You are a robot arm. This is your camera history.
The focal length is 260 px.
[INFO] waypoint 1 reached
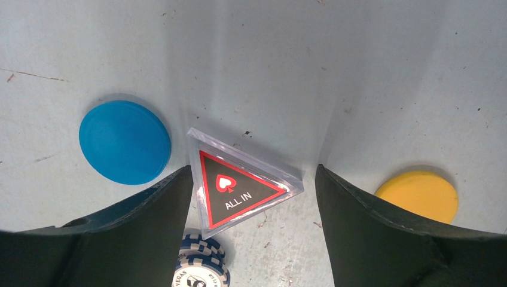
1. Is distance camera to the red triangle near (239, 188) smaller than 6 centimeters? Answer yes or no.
no
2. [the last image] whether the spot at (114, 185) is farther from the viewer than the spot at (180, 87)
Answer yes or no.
yes
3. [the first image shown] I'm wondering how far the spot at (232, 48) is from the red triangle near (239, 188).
7.7 centimeters
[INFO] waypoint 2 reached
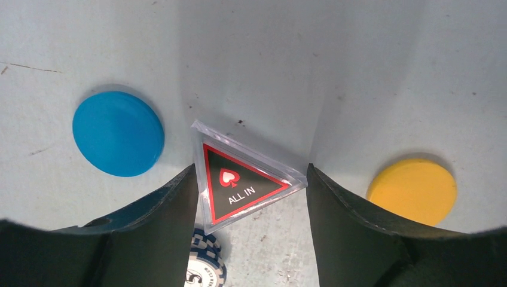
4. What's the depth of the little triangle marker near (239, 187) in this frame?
14.6 centimeters
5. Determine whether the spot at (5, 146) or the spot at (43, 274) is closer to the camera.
the spot at (43, 274)
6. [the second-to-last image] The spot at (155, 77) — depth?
13.2 centimeters
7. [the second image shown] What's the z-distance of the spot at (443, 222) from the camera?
16.2 centimeters
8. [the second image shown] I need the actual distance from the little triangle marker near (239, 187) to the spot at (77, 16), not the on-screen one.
11.9 centimeters
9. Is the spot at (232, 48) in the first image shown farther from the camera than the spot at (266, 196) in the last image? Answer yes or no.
no
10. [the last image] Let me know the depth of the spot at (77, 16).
12.5 centimeters
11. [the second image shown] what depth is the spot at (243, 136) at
14.5 centimeters
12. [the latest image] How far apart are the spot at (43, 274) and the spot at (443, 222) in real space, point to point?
19.7 centimeters
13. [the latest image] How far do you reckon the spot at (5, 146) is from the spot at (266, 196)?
15.9 centimeters
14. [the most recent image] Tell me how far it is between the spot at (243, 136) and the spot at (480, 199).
14.8 centimeters
